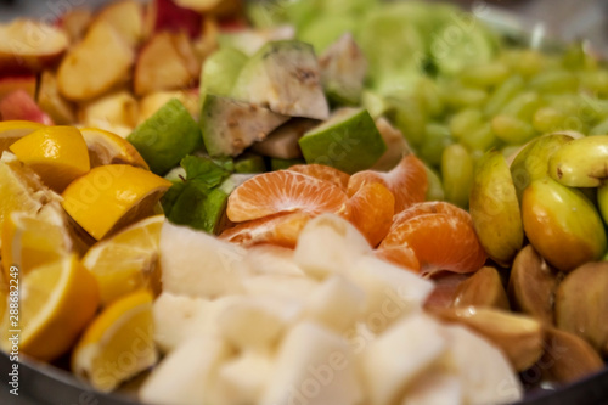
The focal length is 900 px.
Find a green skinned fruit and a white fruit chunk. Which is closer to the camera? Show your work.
Green skinned fruit: at (496, 208), depth ≈ 34.3 cm
White fruit chunk: at (387, 291), depth ≈ 29.2 cm
Compare the depths: 29.2 < 34.3
Answer: white fruit chunk
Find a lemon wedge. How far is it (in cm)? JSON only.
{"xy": [113, 197], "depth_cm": 33.2}
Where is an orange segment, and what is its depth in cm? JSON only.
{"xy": [283, 196], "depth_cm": 35.4}
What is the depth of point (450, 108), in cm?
47.3
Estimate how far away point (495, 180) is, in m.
0.347
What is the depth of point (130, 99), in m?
0.453
